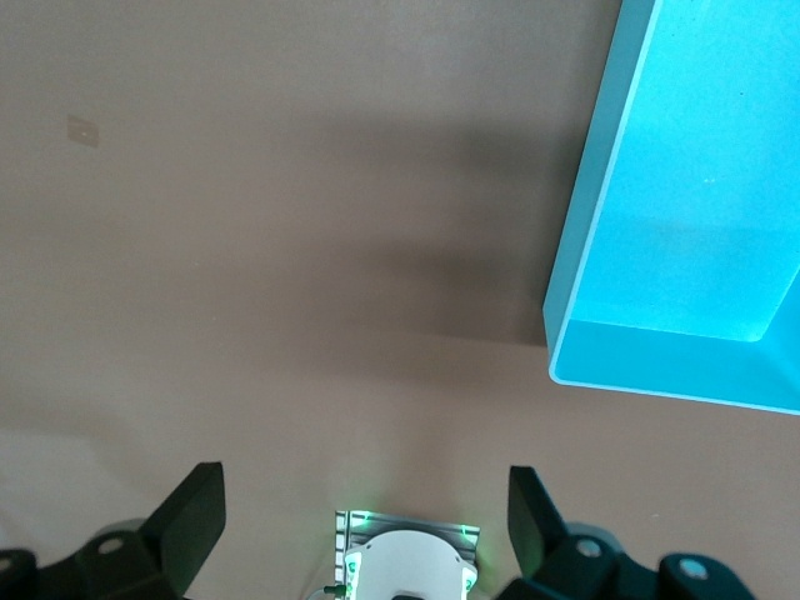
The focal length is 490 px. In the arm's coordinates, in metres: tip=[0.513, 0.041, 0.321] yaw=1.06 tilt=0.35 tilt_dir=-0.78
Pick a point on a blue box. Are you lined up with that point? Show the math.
Blue box: at (673, 299)
Going straight down, the gripper lands at: (421, 213)
Error right in the image ≈ 0.246 m
Error up in the image ≈ -0.080 m
Image right, in the arm's axes = (cos(yaw), sin(yaw)) = (cos(1.06), sin(1.06)) = (0.489, 0.872)
Image up, in the arm's axes = (-sin(yaw), cos(yaw)) = (-0.872, 0.489)
Move = error right × image right + error up × image up = 0.246 × (0.489, 0.872) + (-0.080) × (-0.872, 0.489) = (0.190, 0.175) m
Target = tip + move = (0.513, 0.041) + (0.190, 0.175) = (0.703, 0.216) m
Length of the move = √(0.190² + 0.175²) = 0.258 m
Lined up (within 0.02 m)? 0.258 ≥ 0.02, so no
